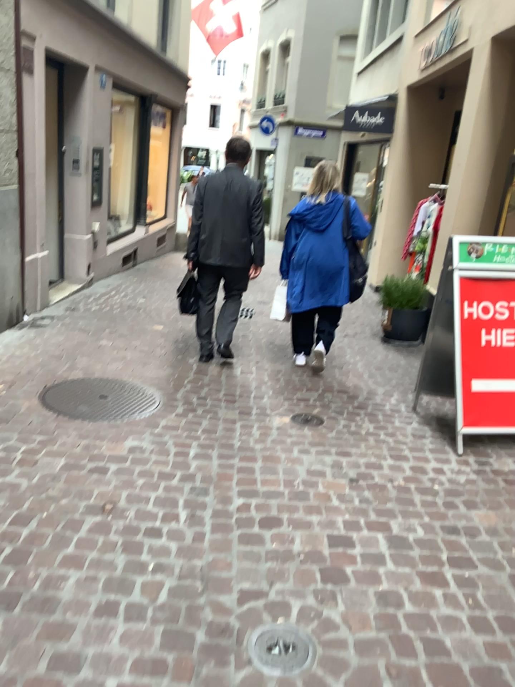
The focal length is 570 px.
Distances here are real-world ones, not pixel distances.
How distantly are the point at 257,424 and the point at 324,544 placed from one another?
118 centimetres

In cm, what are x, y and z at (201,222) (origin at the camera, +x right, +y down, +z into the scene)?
(-40, -82, 409)

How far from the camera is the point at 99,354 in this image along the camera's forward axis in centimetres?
422

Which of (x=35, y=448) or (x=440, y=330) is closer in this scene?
(x=35, y=448)

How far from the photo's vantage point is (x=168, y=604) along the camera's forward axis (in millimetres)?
1825

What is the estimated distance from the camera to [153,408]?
338 cm

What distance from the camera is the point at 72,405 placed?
3.27m

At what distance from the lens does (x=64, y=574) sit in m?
1.90

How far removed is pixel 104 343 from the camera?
4.49 metres

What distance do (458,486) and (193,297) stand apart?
7.62 ft

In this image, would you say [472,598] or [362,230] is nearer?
[472,598]

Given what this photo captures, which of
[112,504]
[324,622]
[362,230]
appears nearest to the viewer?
[324,622]

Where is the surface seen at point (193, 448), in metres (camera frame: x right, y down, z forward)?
(-0.33, 0.58, 2.92)

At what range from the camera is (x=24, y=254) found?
4684mm

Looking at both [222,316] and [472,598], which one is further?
[222,316]

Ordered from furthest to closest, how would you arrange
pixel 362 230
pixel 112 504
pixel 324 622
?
pixel 362 230, pixel 112 504, pixel 324 622

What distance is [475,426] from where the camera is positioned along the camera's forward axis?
10.3 feet

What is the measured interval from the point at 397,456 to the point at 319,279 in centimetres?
167

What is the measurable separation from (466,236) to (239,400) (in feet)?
5.59

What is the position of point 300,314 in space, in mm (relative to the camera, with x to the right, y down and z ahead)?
(336, -168, 4340)

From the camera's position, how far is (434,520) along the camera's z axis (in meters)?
2.39

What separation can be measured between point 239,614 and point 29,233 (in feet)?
12.7

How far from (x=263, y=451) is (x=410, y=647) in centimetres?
136
